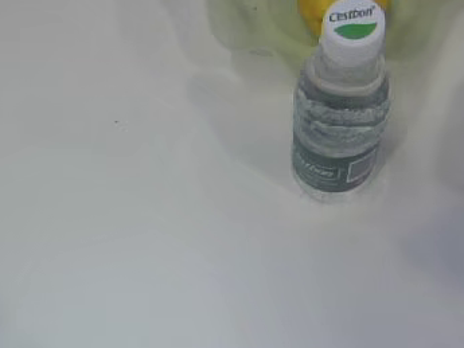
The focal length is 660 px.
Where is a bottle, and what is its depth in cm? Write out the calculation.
Pixel: (344, 86)
Opposite edges: (295, 97), (389, 100)
Size in pixels = √((389 - 295)² + (100 - 97)²) = 94 px
Physical size ≈ 5.6 cm
Depth = focal length × physical size / size in pixels = 660 × 5.6 / 94 = 39.3 cm
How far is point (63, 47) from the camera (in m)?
0.561
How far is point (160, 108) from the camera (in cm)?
53.4
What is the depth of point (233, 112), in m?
0.527
